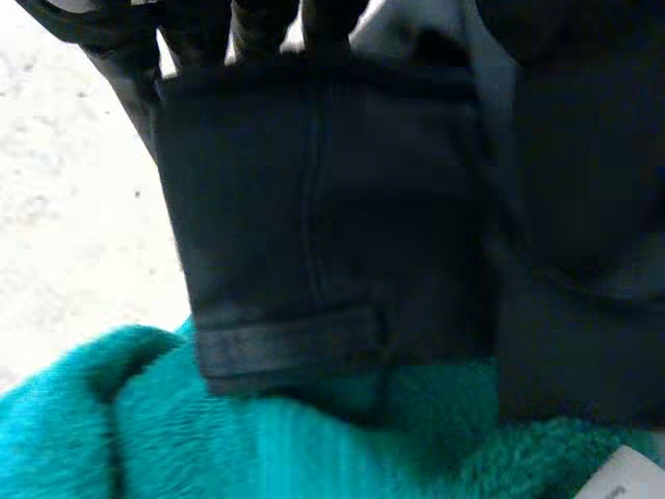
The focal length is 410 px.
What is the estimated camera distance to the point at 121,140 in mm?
482

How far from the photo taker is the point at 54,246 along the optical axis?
1.512 feet

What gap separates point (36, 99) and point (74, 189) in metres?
0.100

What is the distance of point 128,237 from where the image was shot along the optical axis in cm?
49.8

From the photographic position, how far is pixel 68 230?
18.34 inches

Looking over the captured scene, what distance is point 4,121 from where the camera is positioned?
0.427 m

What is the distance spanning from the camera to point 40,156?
1.460 ft

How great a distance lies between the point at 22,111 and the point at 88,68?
8.5 cm

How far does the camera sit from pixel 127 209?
0.494 metres

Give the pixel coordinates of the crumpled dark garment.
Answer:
[312, 208]

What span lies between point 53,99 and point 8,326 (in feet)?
0.842

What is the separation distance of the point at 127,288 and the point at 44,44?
0.928 ft

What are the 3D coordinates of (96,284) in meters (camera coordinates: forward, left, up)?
(0.486, 0.285, -0.038)

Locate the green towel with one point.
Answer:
[113, 426]

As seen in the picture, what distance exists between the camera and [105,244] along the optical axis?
0.486 m

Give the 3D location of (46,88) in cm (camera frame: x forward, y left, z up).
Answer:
(44.1, 31.3, 17.9)
